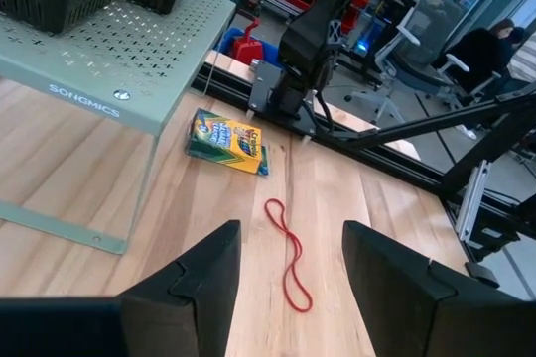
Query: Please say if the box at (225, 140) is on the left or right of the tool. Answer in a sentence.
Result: The box at (225, 140) is positioned to the gripper's left.
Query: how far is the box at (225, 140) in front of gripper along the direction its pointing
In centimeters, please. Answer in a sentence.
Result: The gripper's remaining advance to be level with the box at (225, 140) is 33.1 centimeters.
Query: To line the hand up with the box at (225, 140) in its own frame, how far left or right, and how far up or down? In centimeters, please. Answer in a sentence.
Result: The alignment correction needed for the box at (225, 140) in the tool frame is 6.4 centimeters left and 4.1 centimeters down.
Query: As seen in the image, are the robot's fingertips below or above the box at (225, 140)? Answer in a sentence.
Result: The robot's fingertips appear below the box at (225, 140) in the image.
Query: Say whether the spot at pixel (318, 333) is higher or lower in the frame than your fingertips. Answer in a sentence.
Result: The spot at pixel (318, 333) is lower in the frame.
